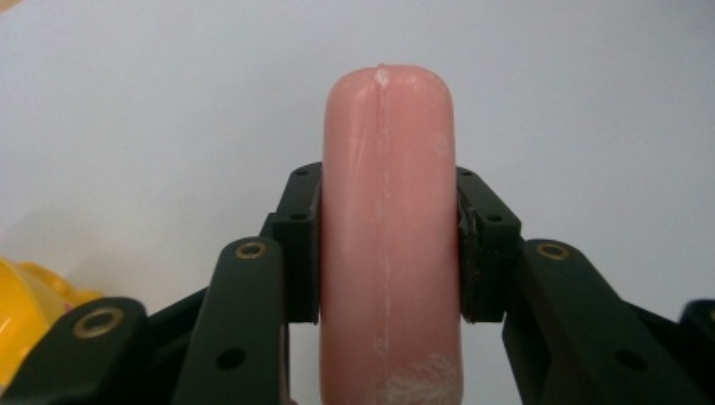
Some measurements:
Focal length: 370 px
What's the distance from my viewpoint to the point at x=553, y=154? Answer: 22.2 centimeters, roughly.
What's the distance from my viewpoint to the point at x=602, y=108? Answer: 23.1 centimeters, roughly.
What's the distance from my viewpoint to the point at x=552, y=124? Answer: 22.8 centimeters, roughly.
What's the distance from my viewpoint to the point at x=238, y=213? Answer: 21.3 centimeters, roughly.
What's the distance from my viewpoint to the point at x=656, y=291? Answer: 19.6 centimeters, roughly.
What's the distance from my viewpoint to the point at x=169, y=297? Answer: 19.9 centimeters, roughly.
